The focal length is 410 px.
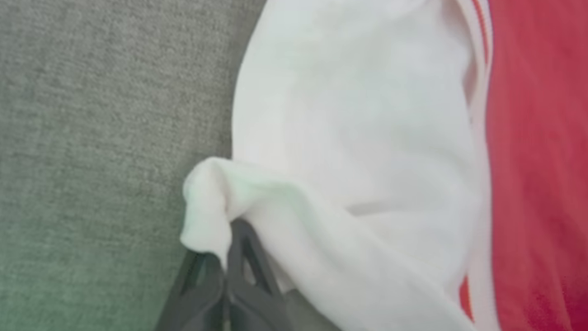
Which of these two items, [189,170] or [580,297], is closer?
[189,170]

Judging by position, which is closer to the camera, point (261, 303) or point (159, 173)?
point (261, 303)

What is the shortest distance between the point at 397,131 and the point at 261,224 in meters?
0.042

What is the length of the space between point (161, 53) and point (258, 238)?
0.051 m

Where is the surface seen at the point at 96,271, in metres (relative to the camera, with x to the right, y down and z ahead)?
(-0.043, 0.024, 0.085)

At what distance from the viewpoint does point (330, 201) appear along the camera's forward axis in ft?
0.315

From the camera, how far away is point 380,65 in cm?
10.8

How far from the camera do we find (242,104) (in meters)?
0.101

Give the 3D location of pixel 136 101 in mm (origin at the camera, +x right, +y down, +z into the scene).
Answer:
(-37, -15, 93)

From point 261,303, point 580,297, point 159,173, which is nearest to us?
point 261,303

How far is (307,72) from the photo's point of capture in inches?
4.18

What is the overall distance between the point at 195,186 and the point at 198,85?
2.7 centimetres

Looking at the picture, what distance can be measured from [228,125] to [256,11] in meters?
0.034

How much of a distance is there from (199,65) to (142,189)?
0.113 ft

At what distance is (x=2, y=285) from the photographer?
7.6 cm

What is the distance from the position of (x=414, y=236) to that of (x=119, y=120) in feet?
0.252

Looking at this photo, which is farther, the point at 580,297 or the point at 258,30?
the point at 580,297

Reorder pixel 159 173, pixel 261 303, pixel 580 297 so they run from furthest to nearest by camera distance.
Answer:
1. pixel 580 297
2. pixel 159 173
3. pixel 261 303

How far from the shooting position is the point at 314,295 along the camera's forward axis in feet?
0.311

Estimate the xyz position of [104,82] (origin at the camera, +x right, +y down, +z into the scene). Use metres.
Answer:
(-0.044, -0.020, 0.090)

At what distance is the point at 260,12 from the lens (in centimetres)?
11.1

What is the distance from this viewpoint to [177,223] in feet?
0.308

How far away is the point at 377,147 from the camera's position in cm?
10.6
